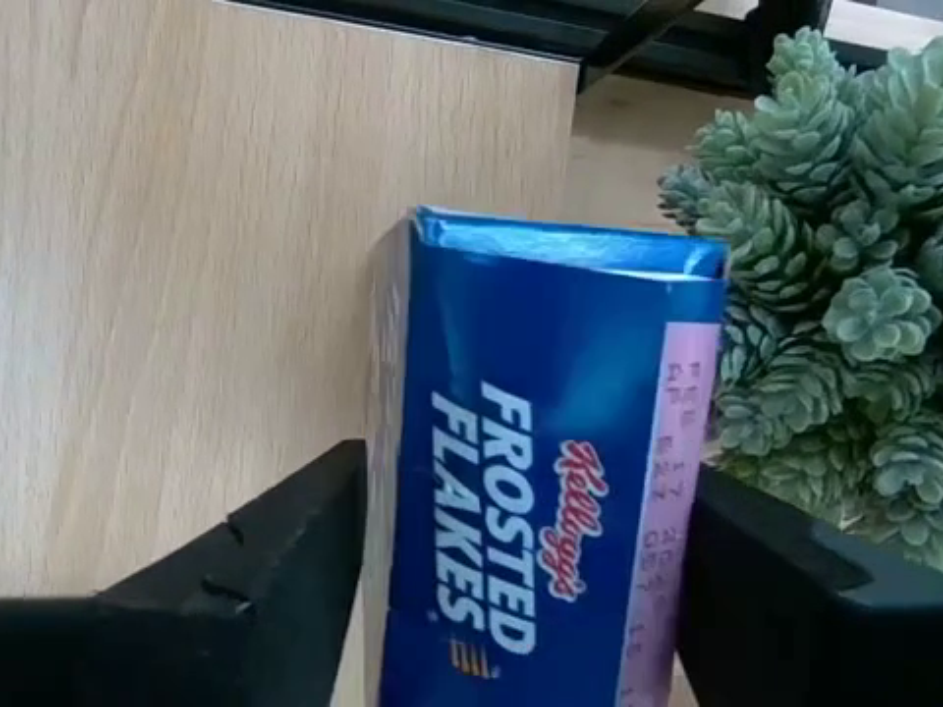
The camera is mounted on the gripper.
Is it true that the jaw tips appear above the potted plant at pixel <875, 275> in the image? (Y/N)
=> N
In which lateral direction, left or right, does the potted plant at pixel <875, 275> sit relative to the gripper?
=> right
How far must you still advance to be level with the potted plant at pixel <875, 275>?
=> 32 millimeters
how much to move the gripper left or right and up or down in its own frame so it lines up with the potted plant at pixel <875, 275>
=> right 78 millimeters, up 25 millimeters
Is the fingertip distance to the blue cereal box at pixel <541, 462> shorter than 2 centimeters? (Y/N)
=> N
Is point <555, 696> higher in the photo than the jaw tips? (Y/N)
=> N
